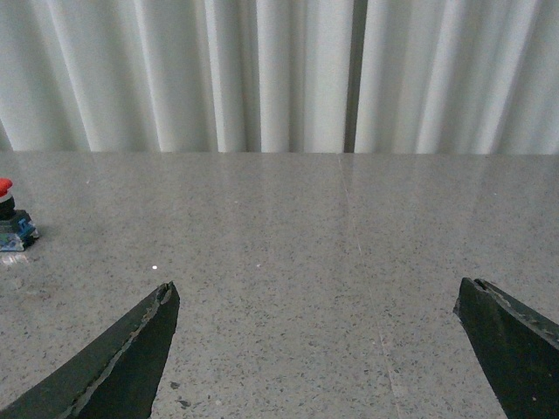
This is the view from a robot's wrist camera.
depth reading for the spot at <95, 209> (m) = 0.477
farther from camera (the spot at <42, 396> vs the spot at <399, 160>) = spot at <399, 160>
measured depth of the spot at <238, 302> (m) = 0.322
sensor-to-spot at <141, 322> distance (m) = 0.079
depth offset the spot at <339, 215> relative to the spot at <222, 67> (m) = -0.143
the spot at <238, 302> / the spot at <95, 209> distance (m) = 0.281
